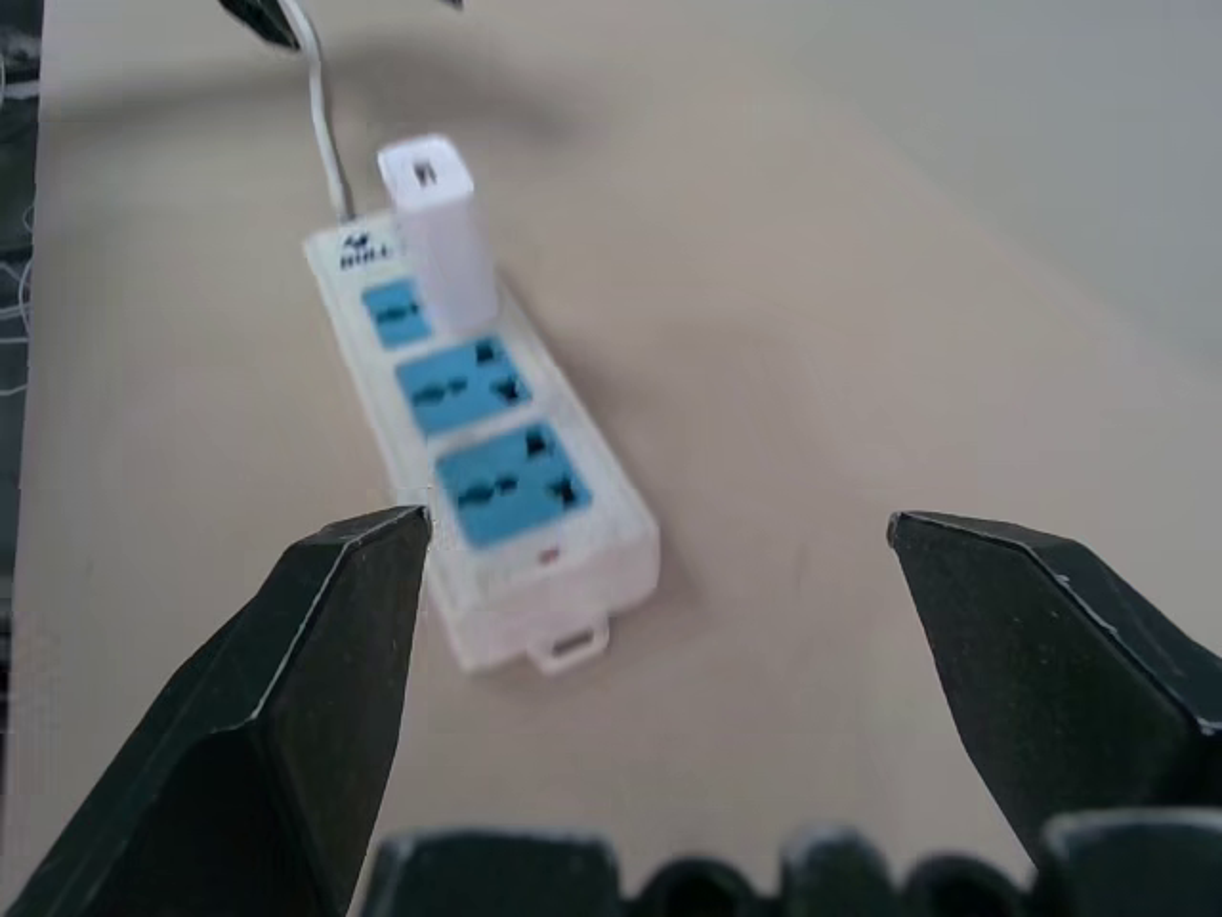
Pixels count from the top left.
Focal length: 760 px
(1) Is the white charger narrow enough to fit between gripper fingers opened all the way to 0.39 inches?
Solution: Nope
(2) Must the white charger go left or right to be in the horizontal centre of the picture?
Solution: Right
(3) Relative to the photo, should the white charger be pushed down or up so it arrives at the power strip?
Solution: Down
